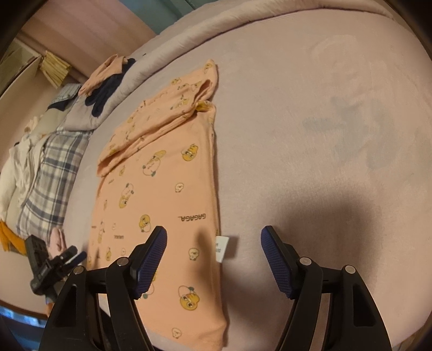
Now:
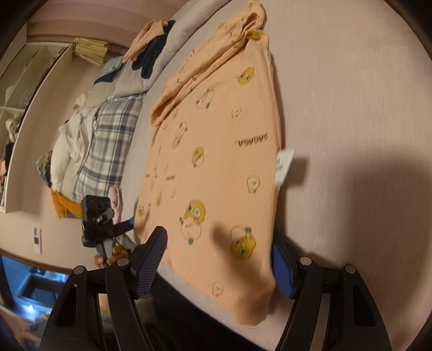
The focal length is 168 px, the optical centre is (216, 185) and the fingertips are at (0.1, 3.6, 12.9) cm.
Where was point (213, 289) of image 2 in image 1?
[173, 333]
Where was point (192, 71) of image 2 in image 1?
[141, 131]
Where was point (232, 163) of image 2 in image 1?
[175, 236]
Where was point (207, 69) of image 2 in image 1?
[156, 132]
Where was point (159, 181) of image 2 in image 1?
[107, 236]
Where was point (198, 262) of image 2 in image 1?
[153, 314]
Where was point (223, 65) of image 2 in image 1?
[171, 132]
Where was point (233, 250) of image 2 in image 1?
[182, 303]
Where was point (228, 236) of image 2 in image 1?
[177, 293]
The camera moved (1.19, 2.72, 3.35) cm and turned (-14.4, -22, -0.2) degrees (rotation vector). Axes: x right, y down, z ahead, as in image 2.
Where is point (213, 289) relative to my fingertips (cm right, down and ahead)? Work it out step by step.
In image 1: (173, 333)
Lens distortion: too large to triangulate
Depth by eye: about 12.7 cm
Right of the camera: about -0.3 cm
Down from the camera: about 9.1 cm
Offset = (right, down, depth) - fingertips = (-0.3, 9.1, 12.7) - (0.1, 3.6, 12.9) = (-0.4, 5.5, -0.2) cm
If I closed now, would that point be between the fingertips? no
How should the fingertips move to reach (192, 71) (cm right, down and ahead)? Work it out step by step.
In image 1: (141, 131)
Lens distortion: too large to triangulate
Depth by eye: about 23.7 cm
Right of the camera: about -4.3 cm
Down from the camera: about -19.7 cm
Offset = (right, down, depth) - fingertips = (-4.3, -19.7, 23.7) - (0.1, 3.6, 12.9) = (-4.4, -23.3, 10.8) cm
If I closed now, would that point be between the fingertips? no
